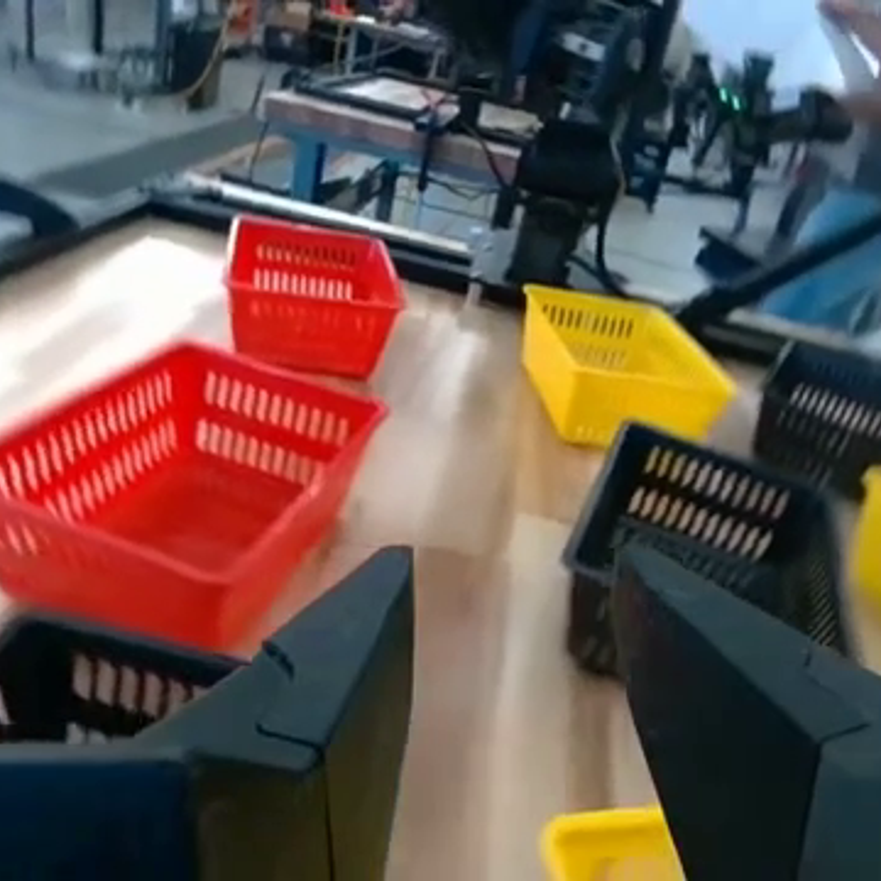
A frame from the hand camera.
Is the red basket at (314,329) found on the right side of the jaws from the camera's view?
no

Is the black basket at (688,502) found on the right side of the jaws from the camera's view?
yes

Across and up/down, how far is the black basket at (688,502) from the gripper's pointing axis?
right by 11.7 cm, down by 12.1 cm

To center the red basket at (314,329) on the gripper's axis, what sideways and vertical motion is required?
left by 10.2 cm, down by 4.8 cm

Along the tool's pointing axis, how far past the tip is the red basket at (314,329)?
about 41.6 cm

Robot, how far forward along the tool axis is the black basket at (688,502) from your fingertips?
about 30.2 cm

